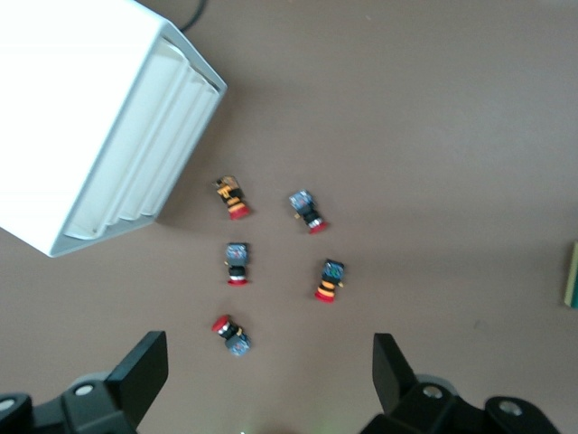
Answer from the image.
[INFO] the surface at (57, 325) to the red-capped buttons located at (237, 344) dist: 36.9 cm
[INFO] camera-to-red-capped buttons located at (237, 344) distance: 67.0 cm
[INFO] the surface at (153, 171) z distance from camera: 54.4 cm
[INFO] lens-to-surface at (186, 336) distance: 69.2 cm
[INFO] the surface at (57, 325) depth value: 69.5 cm
[INFO] the surface at (137, 325) distance from lens: 69.1 cm
